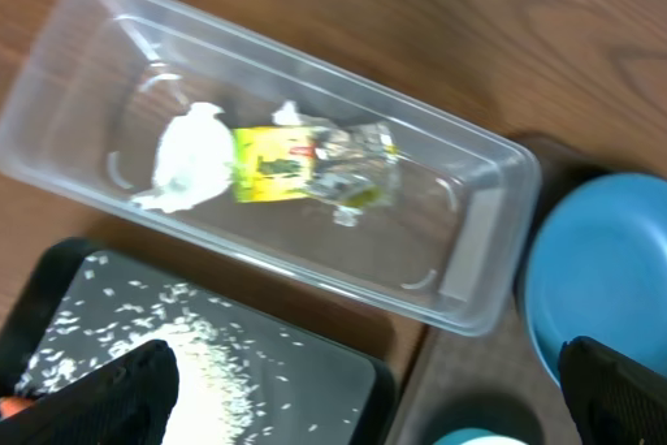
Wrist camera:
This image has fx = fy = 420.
- Which sits nearest the claw tips: the brown tray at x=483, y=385 or the blue plate at x=632, y=281?
Options: the brown tray | the blue plate
- the brown tray
- how far is the white tissue at x=196, y=150 away from the gripper tips
Options: 15cm | 26cm | 45cm
- 26cm
